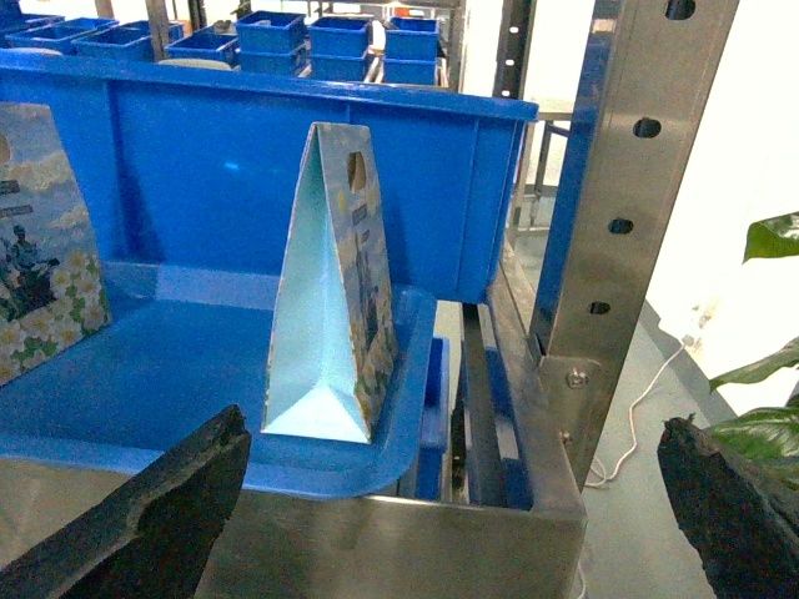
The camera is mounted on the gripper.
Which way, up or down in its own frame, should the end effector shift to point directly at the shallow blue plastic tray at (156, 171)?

down

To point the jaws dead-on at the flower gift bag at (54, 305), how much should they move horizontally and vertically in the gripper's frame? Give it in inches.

left by 9.7 in / down by 3.6 in

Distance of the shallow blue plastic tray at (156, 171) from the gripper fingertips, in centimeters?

40.4 cm

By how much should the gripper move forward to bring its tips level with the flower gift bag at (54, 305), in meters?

0.204 m

